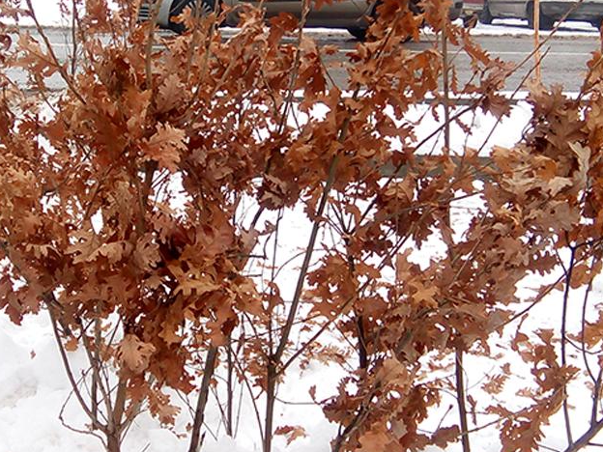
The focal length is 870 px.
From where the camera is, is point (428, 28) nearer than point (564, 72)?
Yes

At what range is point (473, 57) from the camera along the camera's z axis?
6.60 ft

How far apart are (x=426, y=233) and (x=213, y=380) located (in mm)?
685

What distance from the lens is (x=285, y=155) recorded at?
194 centimetres

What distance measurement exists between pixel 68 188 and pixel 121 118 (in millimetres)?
390

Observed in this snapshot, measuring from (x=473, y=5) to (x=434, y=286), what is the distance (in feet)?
50.4

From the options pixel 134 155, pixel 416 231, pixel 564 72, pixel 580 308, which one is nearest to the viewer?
pixel 134 155

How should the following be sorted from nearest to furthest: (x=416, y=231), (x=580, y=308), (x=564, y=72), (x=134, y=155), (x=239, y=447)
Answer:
(x=134, y=155)
(x=416, y=231)
(x=239, y=447)
(x=580, y=308)
(x=564, y=72)

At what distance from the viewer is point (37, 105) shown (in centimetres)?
270

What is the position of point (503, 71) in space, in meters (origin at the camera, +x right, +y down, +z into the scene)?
(0.49, -0.37, 2.06)

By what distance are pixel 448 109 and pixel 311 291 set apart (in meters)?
0.55

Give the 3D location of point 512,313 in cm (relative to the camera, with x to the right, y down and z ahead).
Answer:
(50, 21, 202)

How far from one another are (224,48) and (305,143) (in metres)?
0.32

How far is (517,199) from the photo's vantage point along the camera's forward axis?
70.3 inches

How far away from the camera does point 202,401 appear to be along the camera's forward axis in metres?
2.21

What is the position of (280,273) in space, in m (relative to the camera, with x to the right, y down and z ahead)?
(-0.10, 0.22, 4.04)

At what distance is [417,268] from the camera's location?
1.95 meters

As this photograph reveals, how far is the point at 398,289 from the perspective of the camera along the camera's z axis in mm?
1936

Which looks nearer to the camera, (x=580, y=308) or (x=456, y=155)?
(x=456, y=155)

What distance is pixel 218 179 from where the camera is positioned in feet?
6.12

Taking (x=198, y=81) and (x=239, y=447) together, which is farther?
(x=239, y=447)

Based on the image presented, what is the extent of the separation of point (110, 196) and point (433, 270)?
728 mm

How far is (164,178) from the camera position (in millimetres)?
2103
